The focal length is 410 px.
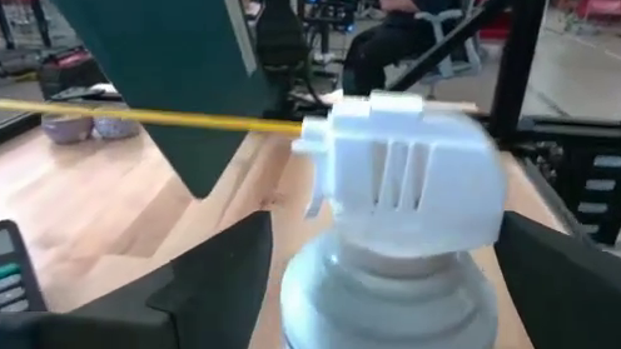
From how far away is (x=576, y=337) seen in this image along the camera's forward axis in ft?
0.23

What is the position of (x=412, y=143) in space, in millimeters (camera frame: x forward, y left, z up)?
(96, -25, 8)

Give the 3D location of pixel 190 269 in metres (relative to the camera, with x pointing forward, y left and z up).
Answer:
(0.074, 0.021, -0.017)

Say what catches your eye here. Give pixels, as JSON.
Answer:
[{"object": "thin yellow straw", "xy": [128, 114]}]

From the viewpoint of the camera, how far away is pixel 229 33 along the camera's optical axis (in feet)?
0.88

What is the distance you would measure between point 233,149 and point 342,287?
0.22 m

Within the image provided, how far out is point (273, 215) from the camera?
44.6cm

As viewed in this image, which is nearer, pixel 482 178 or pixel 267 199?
pixel 482 178

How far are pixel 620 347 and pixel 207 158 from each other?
256mm

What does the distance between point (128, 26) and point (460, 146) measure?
17.3cm

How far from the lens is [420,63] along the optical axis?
595 mm

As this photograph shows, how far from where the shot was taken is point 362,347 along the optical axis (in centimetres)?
10.5

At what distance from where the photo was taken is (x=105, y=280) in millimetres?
362

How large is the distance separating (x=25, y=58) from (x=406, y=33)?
396.9 centimetres

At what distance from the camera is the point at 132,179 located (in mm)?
518

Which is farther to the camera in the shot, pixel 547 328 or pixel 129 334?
pixel 547 328

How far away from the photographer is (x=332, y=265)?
11.3 cm

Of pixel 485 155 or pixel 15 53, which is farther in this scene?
pixel 15 53
